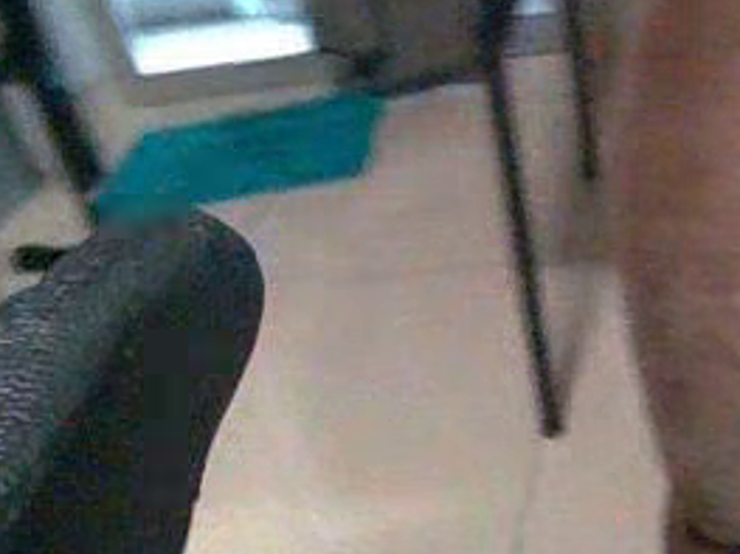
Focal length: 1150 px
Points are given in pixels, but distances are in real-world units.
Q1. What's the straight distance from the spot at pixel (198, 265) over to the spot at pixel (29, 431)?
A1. around 2.3 centimeters

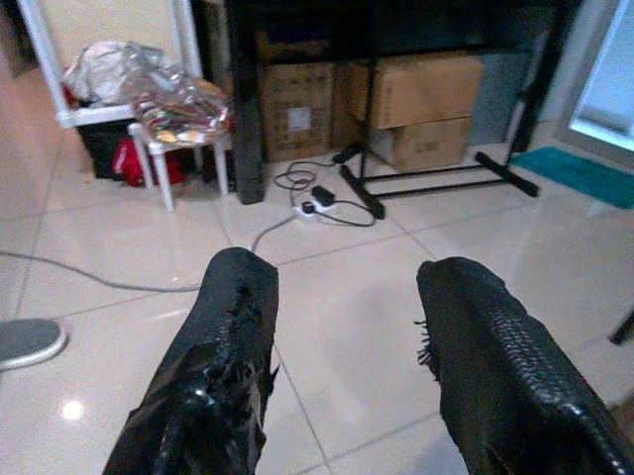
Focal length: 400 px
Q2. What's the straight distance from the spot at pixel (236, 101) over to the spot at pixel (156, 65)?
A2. around 28.2 centimeters

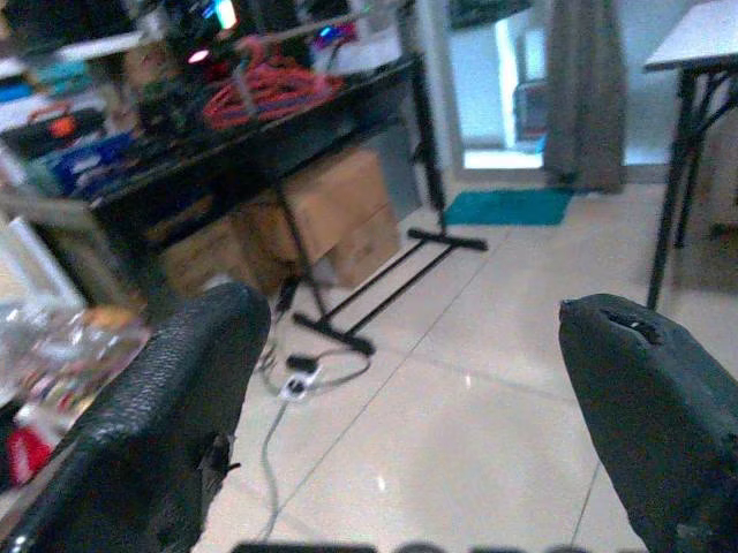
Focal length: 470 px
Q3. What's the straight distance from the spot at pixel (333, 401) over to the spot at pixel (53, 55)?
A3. around 120.9 centimeters

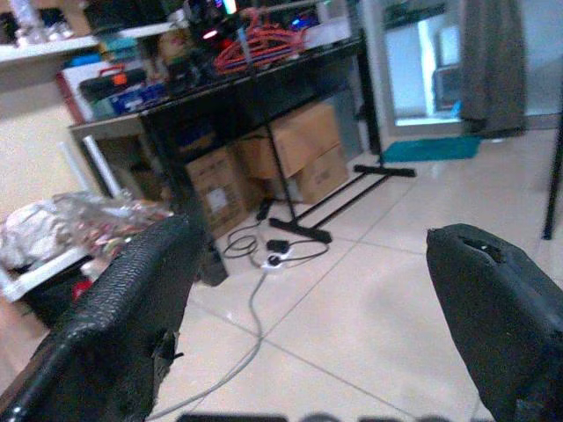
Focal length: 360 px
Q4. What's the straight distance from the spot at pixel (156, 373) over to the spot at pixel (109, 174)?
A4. around 144.7 centimeters

